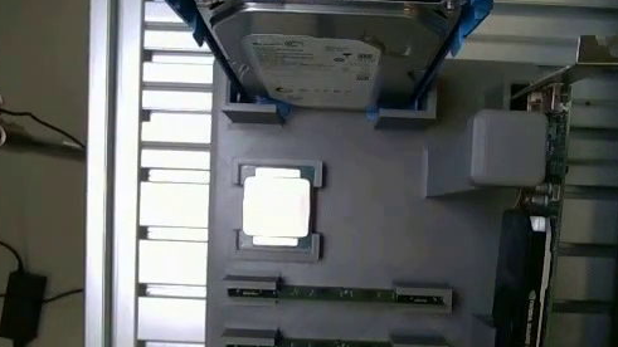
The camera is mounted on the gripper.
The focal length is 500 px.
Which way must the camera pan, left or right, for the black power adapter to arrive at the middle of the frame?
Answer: left
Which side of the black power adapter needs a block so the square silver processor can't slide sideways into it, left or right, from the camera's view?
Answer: right
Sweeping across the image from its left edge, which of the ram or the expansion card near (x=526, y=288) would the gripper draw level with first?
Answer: the ram
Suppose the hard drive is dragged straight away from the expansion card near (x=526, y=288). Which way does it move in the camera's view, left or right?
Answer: left
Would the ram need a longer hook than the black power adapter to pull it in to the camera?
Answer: no
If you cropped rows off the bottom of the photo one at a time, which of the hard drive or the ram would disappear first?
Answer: the ram
